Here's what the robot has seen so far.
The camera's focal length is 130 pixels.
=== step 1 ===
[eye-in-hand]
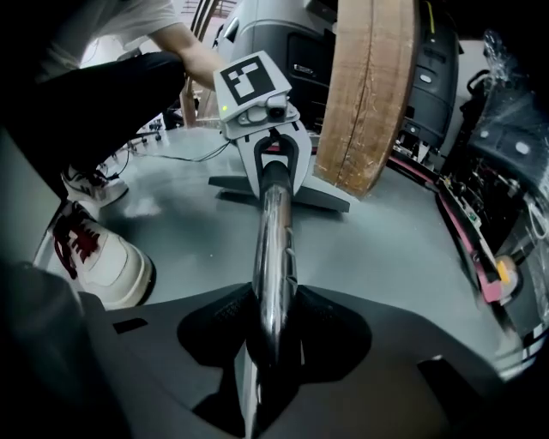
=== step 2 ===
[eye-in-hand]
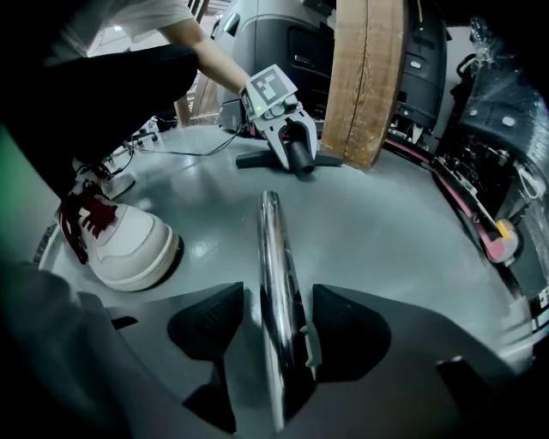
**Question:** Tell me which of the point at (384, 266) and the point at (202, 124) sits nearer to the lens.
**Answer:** The point at (384, 266) is the nearer one.

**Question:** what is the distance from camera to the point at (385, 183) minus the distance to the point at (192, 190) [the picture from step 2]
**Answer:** The gap is 0.04 m.

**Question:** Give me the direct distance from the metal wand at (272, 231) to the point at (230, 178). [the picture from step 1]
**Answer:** Close to 0.16 m.

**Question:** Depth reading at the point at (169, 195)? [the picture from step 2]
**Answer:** Roughly 0.22 m.

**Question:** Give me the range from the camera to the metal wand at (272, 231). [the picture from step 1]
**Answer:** I'd say 0.11 m.

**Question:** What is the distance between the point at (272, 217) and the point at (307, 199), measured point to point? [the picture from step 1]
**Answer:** About 0.11 m, straight-line.

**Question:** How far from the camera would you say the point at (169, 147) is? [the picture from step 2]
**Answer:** Looks like 0.50 m.

